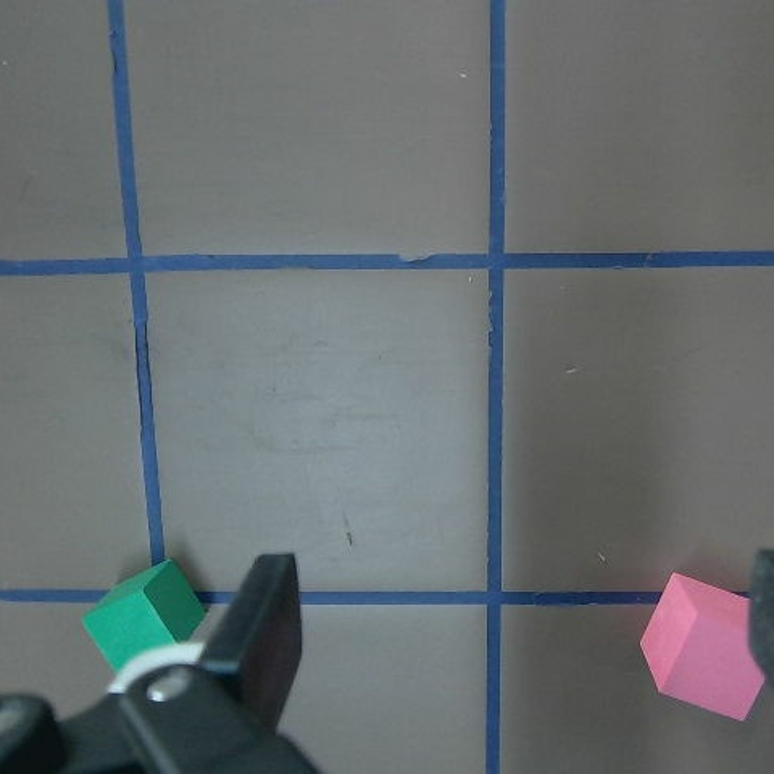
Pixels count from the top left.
**Question:** If the end effector should aim straight at the pink cube located at [694, 637], what in-plane move is needed?
**Answer:** 0.122 m right, 0.180 m down

**Question:** Should the jaws be shifted right to match up with the green cube located at [153, 608]? Answer yes or no.
**Answer:** no

**Question:** Project the fingertip-to-pink cube located at [694, 637] vector onto the approach axis: how long is it?
**Answer:** 0.281 m

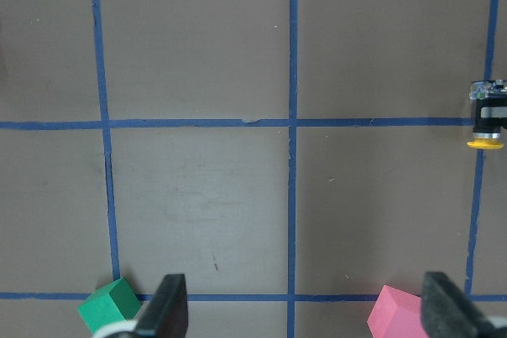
**Question:** If the end effector should aim straight at the pink cube located at [394, 323], what in-plane move is needed?
**Answer:** 0.125 m right, 0.187 m down

**Question:** Should the jaws be shifted right to match up with the green cube located at [112, 304]? Answer yes or no.
**Answer:** no

**Question:** Project the fingertip-to-pink cube located at [394, 323] vector onto the approach axis: how long is it?
**Answer:** 0.280 m

